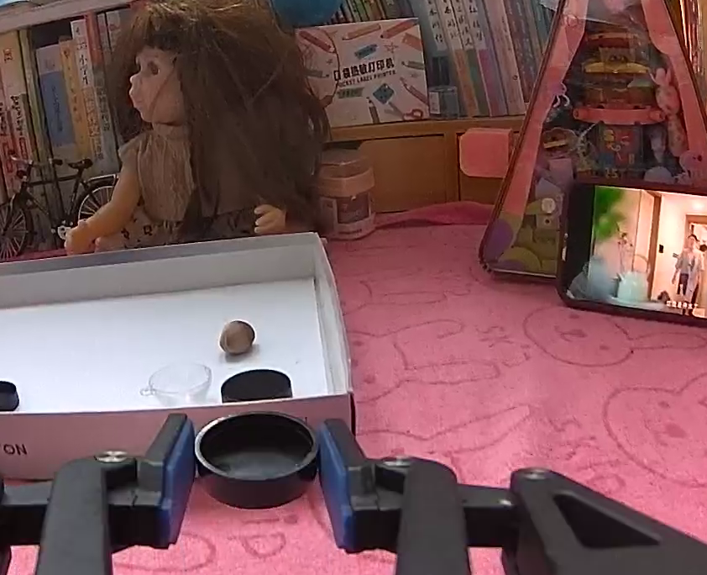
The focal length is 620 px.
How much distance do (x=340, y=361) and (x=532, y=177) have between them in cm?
20.9

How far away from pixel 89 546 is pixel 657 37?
395 millimetres

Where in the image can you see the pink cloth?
(599, 443)

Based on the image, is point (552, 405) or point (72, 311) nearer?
point (552, 405)

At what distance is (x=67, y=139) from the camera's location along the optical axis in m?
0.574

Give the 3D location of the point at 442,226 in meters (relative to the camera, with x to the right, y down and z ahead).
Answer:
(0.081, -0.054, 0.562)

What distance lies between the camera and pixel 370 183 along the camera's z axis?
0.536 metres

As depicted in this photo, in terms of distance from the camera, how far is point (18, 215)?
553 millimetres

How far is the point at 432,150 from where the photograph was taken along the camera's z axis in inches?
22.52

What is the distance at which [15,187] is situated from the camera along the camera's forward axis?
1.846ft

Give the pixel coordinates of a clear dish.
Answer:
[180, 380]

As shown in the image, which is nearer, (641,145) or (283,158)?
(641,145)

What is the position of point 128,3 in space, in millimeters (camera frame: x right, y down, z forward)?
(-206, -272, 525)

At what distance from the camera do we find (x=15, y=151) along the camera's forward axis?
557mm

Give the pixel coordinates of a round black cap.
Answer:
(256, 456)

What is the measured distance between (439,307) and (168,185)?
9.67 inches

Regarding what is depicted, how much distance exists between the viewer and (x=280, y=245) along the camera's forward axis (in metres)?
0.437

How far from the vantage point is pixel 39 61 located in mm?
544

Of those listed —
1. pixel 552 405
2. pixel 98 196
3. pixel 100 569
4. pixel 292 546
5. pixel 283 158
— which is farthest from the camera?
pixel 98 196

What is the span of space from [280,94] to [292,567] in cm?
34.3
